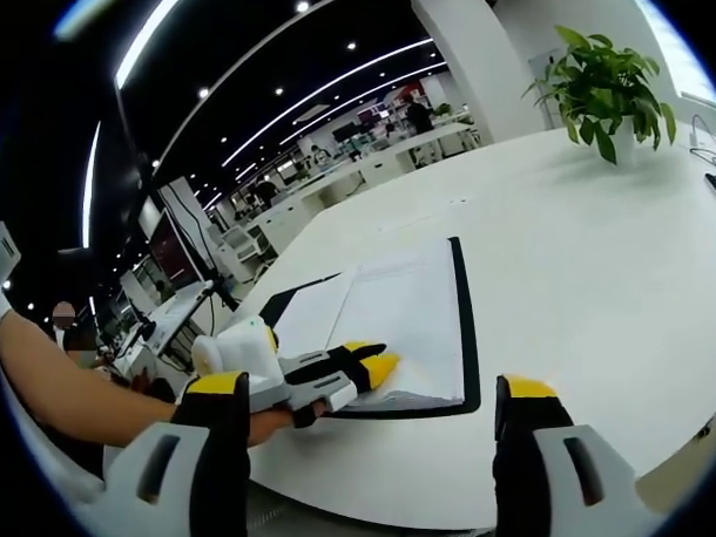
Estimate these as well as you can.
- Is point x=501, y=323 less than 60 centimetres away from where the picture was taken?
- yes
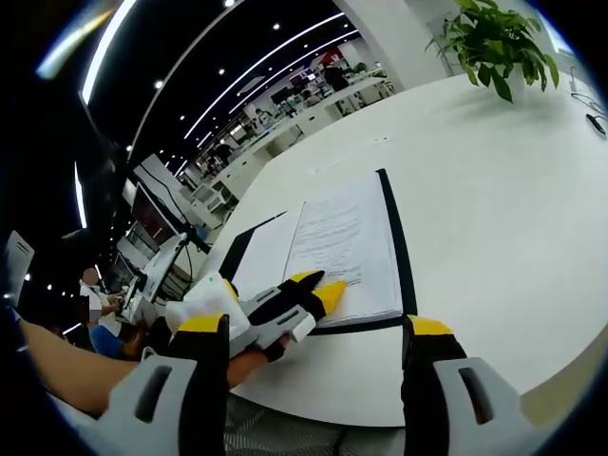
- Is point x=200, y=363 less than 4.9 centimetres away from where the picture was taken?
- no
